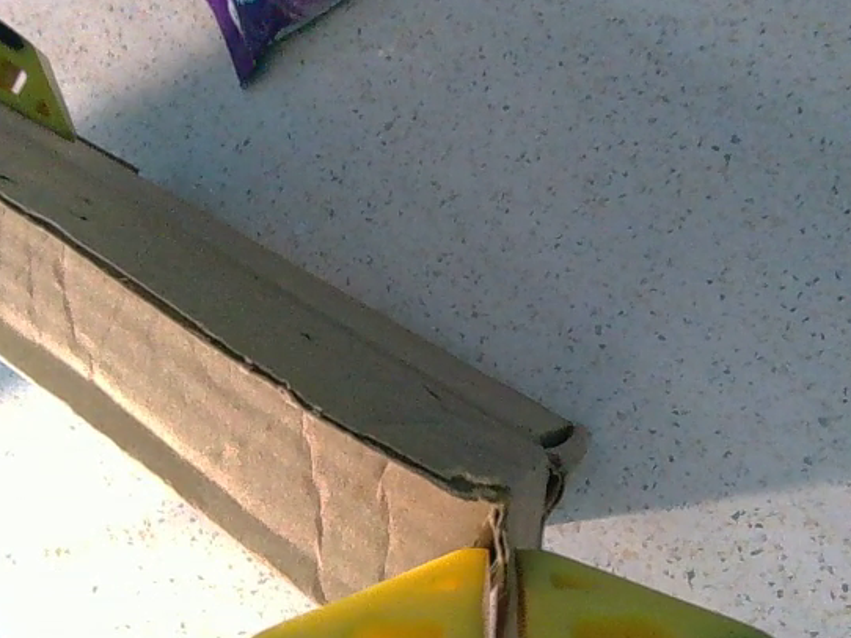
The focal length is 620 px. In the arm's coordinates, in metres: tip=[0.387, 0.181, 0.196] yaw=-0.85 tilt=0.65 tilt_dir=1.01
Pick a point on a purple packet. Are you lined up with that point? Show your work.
Purple packet: at (280, 0)
Going straight down, the gripper lands at: (592, 495)
Error right in the picture ≈ -0.151 m
Error up in the picture ≈ 0.252 m
Picture right, in the arm's axes = (cos(yaw), sin(yaw)) = (cos(-0.85), sin(-0.85)) = (0.660, -0.751)
Picture up, in the arm's axes = (-sin(yaw), cos(yaw)) = (0.751, 0.660)
Move = error right × picture right + error up × picture up = -0.151 × (0.660, -0.751) + 0.252 × (0.751, 0.660) = (0.090, 0.280) m
New position = tip + move = (0.387, 0.181) + (0.090, 0.280) = (0.477, 0.461) m
Distance to move = √(0.090² + 0.280²) = 0.294 m
Lined up (within 0.02 m)? 0.294 ≥ 0.02, so no
